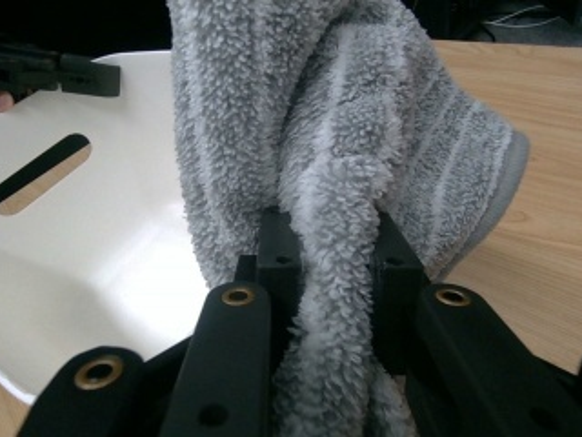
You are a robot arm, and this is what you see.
What's the depth to the spot at pixel (346, 104)?
Answer:
About 98 millimeters from the camera.
camera to the spot at pixel (317, 406) longer than camera to the spot at pixel (248, 266)?
Answer:
no
Next, the distance between the spot at pixel (511, 113) and the fluffy grey striped towel at pixel (335, 137).
Answer:
The distance is about 333 millimeters.
Say the depth of the fluffy grey striped towel at pixel (335, 137).
Answer:
Its depth is about 95 millimeters.
Say the depth of the spot at pixel (211, 228).
Answer:
Maybe 105 millimeters.
